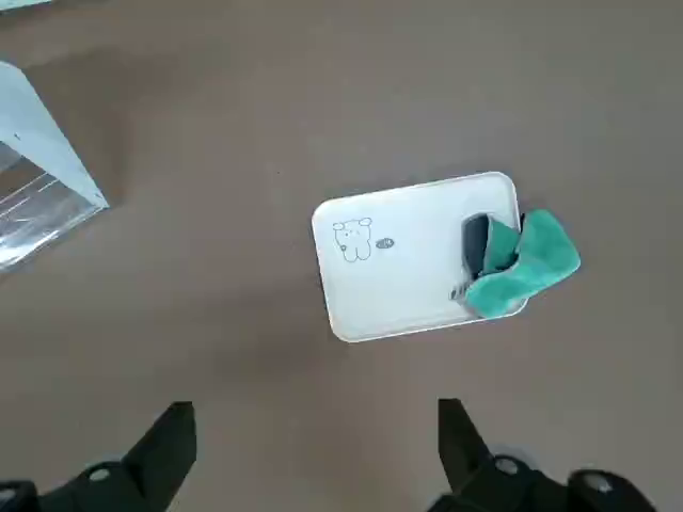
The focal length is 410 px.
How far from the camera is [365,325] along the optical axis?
643mm

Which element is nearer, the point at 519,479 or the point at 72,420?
the point at 519,479

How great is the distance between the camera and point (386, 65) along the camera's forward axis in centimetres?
60.9

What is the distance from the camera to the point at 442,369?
65.0 cm

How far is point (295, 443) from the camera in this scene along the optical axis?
66.4 centimetres

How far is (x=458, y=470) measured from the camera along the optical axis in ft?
0.371

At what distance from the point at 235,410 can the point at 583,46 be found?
0.769m

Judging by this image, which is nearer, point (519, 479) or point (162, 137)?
point (519, 479)

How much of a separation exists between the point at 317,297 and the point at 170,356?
254mm

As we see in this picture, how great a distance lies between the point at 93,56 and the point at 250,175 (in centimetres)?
29.1

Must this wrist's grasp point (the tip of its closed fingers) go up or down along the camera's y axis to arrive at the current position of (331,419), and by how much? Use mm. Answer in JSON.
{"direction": "down", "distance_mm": 205}

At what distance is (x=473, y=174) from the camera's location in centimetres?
62.2

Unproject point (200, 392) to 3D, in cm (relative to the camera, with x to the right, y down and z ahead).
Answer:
(-22.8, 21.5, 65.8)

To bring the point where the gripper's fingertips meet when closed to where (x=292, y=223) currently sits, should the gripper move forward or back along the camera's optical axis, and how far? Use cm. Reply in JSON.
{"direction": "forward", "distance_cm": 47.6}

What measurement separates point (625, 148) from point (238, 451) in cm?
76.6

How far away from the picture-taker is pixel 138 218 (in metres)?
0.633

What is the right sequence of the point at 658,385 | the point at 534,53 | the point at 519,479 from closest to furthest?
1. the point at 519,479
2. the point at 534,53
3. the point at 658,385

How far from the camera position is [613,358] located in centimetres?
64.6

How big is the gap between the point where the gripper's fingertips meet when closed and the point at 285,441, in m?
0.569

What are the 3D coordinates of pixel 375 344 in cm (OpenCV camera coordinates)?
(5.0, 13.5, 64.7)

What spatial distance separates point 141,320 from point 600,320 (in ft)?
2.361

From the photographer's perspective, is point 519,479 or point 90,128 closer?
point 519,479

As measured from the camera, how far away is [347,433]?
661 millimetres

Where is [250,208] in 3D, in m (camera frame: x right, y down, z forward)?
(-0.141, -0.075, 0.630)

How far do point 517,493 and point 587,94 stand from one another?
2.248 feet

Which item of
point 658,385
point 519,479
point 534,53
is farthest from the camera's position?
point 658,385

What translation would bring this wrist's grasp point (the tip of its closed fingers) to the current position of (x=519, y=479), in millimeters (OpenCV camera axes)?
(47, -6, -65)
